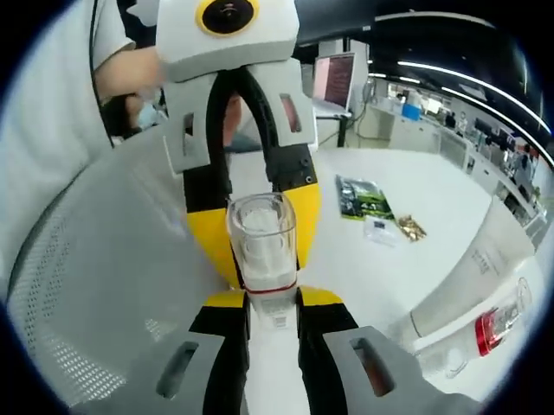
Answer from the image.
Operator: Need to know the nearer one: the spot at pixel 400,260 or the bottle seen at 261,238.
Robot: The bottle seen at 261,238
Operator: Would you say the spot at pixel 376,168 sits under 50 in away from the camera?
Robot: Yes
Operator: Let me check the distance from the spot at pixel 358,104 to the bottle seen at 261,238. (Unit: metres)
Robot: 3.842 m
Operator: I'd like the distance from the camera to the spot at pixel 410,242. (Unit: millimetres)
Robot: 262 mm
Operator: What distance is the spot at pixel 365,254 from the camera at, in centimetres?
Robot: 25.4 cm
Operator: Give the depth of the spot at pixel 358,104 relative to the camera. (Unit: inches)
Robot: 113.3 in
